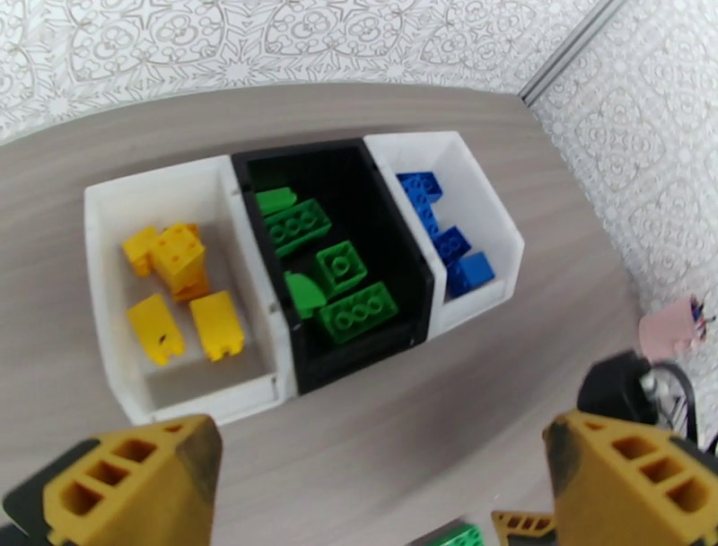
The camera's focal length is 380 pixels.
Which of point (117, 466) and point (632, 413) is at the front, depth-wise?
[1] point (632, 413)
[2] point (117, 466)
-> [2]
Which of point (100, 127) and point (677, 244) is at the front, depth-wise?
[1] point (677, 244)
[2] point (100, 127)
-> [2]
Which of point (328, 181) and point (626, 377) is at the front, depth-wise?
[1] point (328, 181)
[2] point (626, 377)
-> [2]
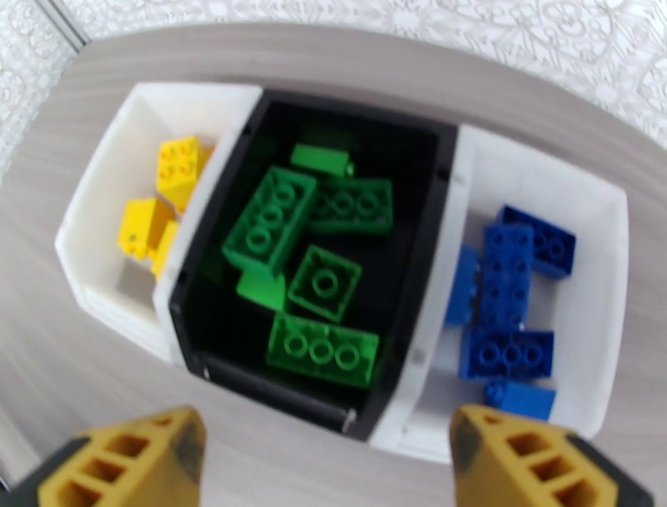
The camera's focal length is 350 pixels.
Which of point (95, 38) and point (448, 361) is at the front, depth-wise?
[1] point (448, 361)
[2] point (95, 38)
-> [1]
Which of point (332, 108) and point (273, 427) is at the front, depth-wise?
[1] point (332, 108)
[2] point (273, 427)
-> [1]
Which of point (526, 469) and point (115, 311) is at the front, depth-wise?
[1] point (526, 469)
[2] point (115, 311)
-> [1]
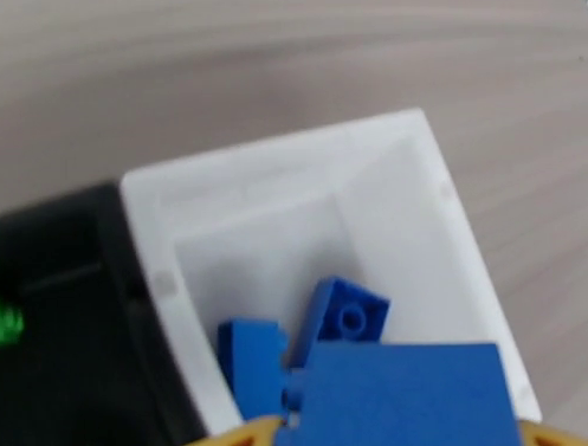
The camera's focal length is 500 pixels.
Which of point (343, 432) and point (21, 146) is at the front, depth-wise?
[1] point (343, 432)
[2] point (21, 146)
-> [1]
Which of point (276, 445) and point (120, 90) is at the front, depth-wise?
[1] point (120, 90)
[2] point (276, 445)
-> [2]
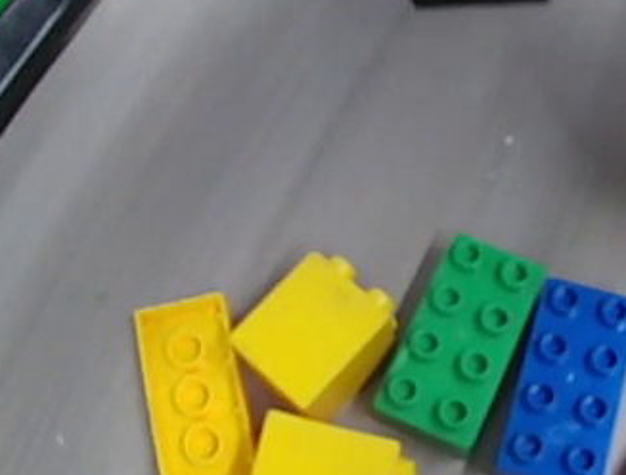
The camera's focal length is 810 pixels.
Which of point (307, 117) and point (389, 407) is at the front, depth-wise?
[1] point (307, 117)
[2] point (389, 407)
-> [2]
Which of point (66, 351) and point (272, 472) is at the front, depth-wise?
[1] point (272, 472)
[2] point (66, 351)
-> [1]
